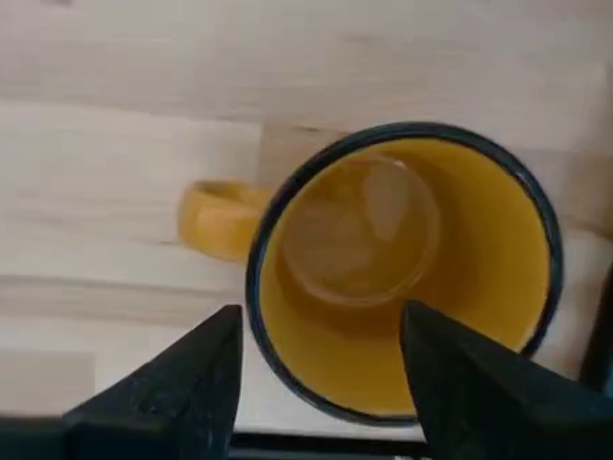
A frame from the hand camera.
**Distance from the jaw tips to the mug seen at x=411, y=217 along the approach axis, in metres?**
0.129m more.

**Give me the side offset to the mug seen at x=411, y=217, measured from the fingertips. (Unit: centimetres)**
Should be 5.8cm to the right.

